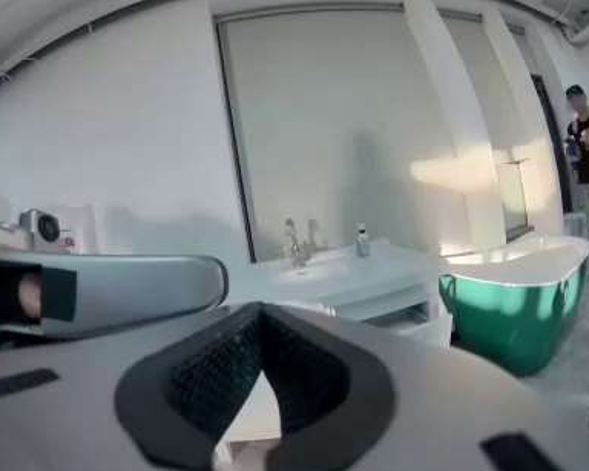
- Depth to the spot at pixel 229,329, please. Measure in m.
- About 0.089 m.
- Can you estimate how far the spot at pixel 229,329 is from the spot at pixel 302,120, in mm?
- Close to 1404 mm.
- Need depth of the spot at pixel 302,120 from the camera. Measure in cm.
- The depth is 128.6 cm.
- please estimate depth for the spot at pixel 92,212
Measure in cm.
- About 105.8 cm from the camera.
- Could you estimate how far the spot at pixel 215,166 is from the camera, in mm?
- The spot at pixel 215,166 sits about 1108 mm away.
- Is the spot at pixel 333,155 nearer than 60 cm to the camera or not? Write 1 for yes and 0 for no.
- 0
